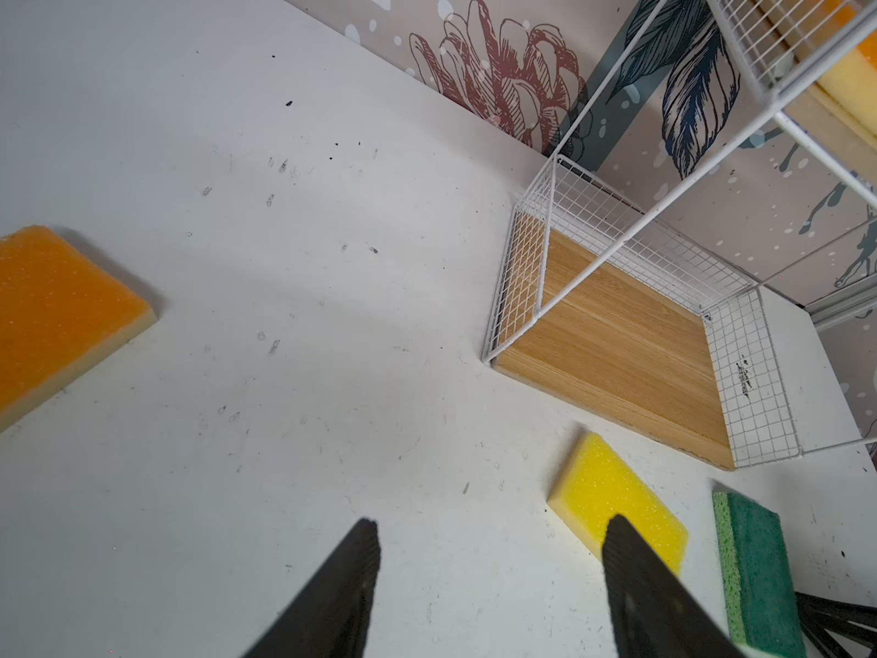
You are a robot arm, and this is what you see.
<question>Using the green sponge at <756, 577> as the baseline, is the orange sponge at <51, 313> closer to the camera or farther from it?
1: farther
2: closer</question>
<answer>2</answer>
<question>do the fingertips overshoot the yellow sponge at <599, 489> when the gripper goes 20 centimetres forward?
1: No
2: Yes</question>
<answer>2</answer>
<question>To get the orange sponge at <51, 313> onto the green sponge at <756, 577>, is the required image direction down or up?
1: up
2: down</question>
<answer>2</answer>
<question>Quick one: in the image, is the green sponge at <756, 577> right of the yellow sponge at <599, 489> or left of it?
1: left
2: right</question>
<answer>2</answer>
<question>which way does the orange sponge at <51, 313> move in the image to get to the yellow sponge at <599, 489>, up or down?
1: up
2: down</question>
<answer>2</answer>
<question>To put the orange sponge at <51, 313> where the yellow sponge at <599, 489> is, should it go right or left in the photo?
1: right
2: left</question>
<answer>1</answer>
